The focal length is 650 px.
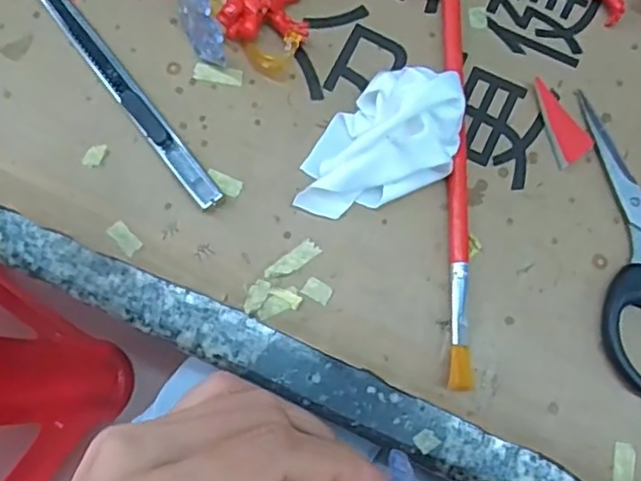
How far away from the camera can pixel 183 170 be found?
0.880 ft

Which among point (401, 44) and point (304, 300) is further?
point (401, 44)

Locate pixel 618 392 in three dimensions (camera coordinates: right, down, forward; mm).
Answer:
(116, 59, 253)

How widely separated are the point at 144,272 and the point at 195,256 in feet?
0.08

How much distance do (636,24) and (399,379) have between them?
0.636 feet

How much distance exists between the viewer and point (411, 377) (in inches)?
9.98

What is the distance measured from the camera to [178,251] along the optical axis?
267 mm

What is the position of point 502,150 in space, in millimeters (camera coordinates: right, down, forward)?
(78, -38, 278)

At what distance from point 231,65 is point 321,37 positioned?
4.2cm

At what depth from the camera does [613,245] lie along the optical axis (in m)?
0.27

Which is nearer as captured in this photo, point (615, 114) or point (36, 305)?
point (615, 114)

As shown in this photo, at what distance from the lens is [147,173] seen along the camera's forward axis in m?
0.27

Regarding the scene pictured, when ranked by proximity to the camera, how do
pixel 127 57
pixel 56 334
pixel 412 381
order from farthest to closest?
pixel 56 334 → pixel 127 57 → pixel 412 381

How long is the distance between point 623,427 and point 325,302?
12.6cm

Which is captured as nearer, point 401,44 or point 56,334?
point 401,44

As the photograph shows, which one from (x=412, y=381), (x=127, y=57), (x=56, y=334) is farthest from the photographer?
(x=56, y=334)

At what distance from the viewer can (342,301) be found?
0.26 meters

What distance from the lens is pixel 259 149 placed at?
275 millimetres

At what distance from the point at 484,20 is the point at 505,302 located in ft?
0.42

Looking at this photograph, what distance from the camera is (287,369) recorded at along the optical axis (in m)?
0.26

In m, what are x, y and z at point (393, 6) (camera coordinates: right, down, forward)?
(0.033, -0.106, 0.296)

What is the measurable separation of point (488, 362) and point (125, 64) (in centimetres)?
19.7

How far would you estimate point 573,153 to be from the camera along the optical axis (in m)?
0.28
